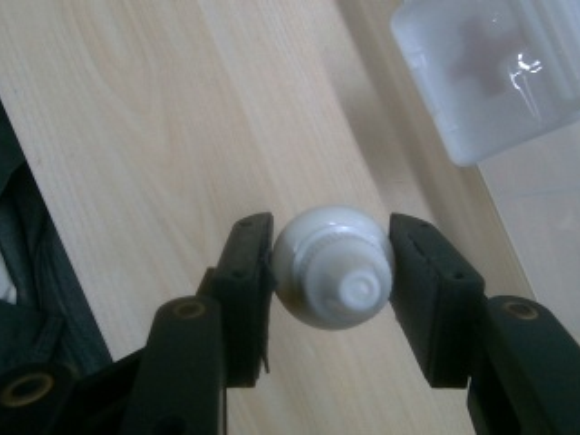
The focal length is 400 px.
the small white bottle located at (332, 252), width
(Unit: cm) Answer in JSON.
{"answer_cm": 2.7}
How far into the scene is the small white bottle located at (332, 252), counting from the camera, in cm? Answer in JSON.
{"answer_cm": 8.1}
